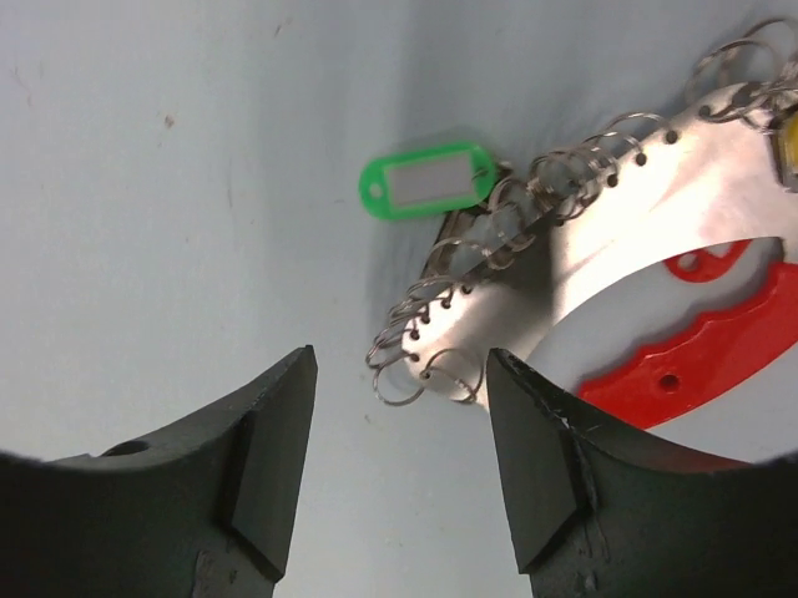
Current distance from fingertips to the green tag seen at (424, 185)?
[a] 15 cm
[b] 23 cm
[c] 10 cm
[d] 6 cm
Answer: [d] 6 cm
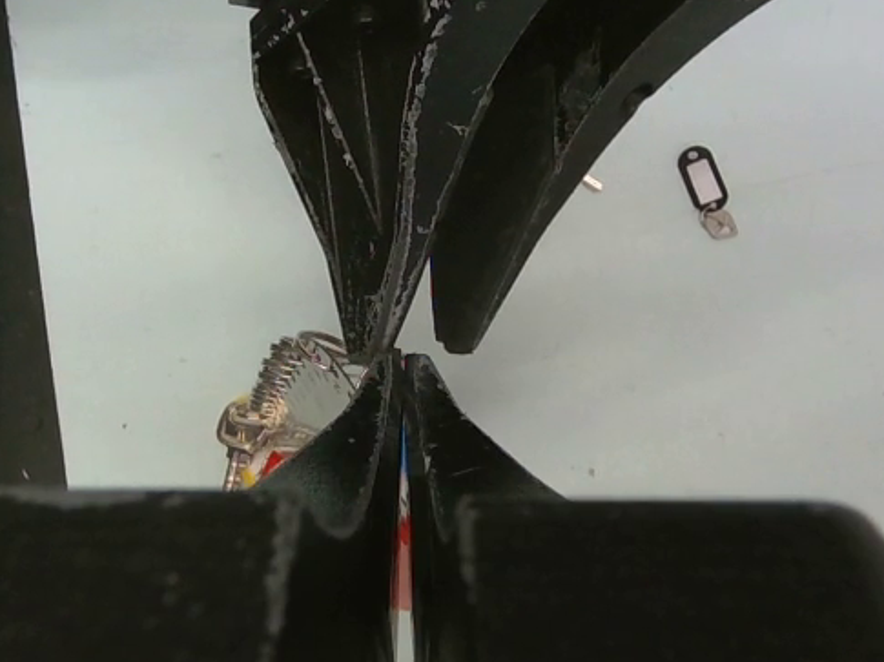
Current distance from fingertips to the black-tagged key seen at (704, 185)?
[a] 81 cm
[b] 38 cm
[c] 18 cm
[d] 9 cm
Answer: [b] 38 cm
